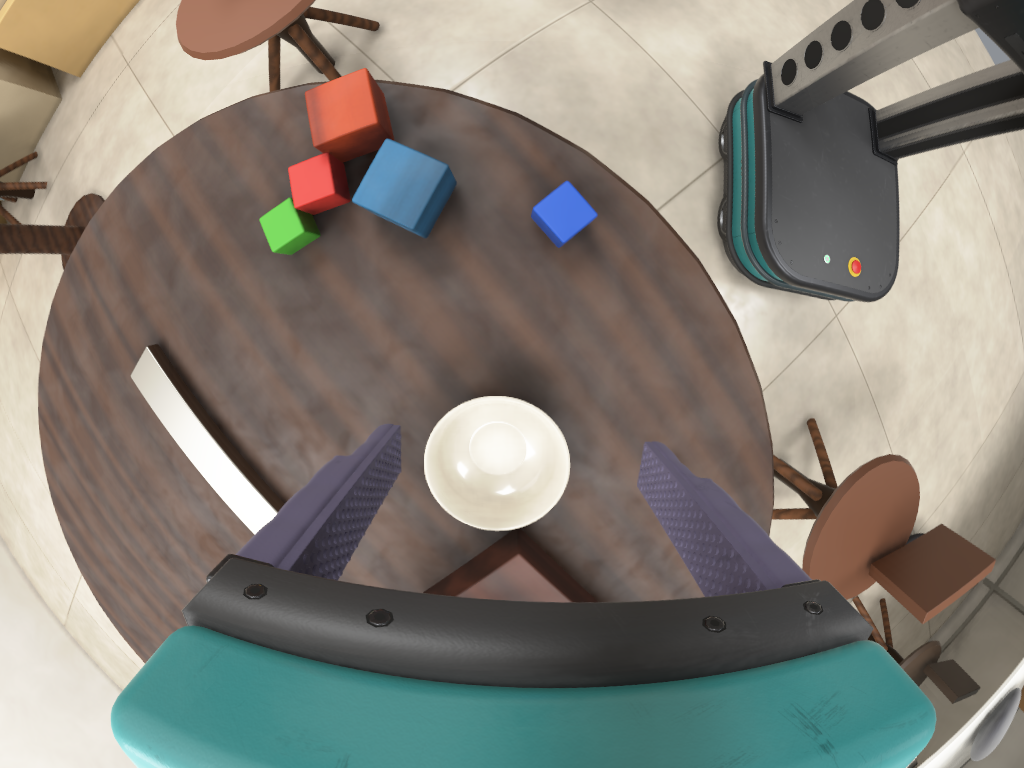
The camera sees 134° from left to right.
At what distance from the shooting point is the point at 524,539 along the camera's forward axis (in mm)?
351

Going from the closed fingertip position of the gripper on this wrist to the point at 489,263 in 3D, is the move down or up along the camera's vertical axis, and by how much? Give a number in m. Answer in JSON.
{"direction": "up", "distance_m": 0.126}

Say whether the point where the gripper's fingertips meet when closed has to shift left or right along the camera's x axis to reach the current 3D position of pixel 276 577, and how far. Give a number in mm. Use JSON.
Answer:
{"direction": "left", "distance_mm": 49}

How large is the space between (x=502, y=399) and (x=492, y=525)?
99mm

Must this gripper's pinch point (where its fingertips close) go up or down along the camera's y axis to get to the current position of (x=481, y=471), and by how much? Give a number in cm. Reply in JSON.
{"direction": "down", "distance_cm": 3.5}

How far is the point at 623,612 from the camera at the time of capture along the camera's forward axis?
69 millimetres

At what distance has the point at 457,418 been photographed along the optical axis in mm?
324

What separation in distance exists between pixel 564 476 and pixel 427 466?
0.098 meters

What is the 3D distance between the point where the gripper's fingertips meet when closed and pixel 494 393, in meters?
0.139

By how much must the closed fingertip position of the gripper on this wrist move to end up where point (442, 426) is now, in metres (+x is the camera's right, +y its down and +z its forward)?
(-0.054, -0.005, 0.098)

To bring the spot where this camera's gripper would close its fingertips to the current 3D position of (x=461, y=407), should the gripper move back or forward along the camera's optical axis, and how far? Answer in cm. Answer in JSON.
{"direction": "forward", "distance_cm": 9.0}

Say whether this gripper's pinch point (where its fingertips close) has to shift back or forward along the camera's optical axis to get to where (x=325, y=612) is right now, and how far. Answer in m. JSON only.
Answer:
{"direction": "back", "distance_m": 0.143}

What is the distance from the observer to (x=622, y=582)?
378mm

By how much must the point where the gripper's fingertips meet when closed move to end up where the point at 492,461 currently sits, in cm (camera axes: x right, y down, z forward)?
(-2.0, 2.7, 13.9)

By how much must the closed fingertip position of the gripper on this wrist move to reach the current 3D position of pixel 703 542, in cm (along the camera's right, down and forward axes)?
(5.9, 1.7, -7.6)

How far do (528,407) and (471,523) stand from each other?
0.099 meters

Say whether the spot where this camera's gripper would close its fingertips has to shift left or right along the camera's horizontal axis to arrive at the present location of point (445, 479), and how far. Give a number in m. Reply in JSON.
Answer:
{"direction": "left", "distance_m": 0.056}

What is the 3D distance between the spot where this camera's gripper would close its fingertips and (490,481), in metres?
0.148

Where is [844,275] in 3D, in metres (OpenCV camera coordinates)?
(0.786, -0.257, 0.804)

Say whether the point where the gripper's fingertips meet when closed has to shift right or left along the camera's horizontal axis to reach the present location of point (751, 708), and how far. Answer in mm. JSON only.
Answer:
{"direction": "right", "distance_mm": 29}
